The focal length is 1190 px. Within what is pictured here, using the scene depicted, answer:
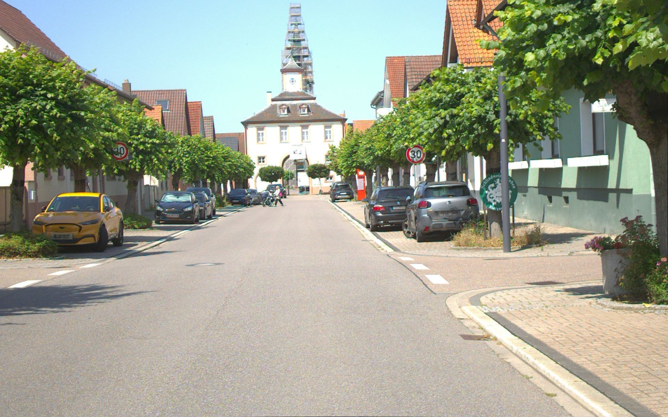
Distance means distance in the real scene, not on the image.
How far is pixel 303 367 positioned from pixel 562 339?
3.02 m

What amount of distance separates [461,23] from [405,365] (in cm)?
4853

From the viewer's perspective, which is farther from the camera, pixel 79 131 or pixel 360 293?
pixel 79 131

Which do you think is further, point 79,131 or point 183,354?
point 79,131

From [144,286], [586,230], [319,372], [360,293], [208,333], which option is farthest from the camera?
[586,230]

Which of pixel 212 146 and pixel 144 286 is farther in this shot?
pixel 212 146

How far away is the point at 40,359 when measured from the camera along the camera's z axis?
1110 cm

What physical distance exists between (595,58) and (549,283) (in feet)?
20.7

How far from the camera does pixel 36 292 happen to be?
18.3m

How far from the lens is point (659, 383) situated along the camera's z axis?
9049mm

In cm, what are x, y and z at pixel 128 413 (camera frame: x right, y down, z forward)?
(-137, 140, 801)

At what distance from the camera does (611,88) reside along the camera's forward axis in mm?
13504

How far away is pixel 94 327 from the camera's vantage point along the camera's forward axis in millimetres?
13383

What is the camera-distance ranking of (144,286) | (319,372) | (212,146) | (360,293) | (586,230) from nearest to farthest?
(319,372) → (360,293) → (144,286) → (586,230) → (212,146)

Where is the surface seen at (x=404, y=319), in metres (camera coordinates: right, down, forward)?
(0.85, 1.35, 13.94)

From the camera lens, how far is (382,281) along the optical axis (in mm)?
18644

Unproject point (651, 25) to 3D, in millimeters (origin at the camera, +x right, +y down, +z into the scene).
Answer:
(2773, -1543, 10340)

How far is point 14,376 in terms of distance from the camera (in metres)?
10.1

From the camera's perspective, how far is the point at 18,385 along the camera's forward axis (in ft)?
31.2

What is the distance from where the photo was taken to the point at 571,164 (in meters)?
35.2

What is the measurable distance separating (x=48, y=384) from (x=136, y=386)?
0.82 m

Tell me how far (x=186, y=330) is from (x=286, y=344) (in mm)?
1680

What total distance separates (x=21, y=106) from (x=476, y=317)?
52.7 ft
